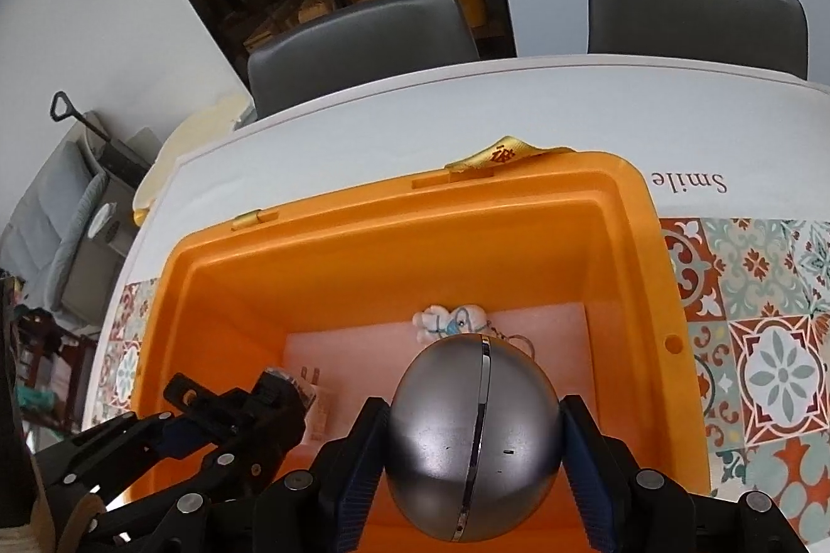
Hey, how wide's the silver ball? Tell me briefly.
The estimated width of the silver ball is 2 inches.

Please report the distance between the lens and the orange bin located at (549, 230). Tell me briefly.
Measured from the camera, the orange bin located at (549, 230) is 8 inches away.

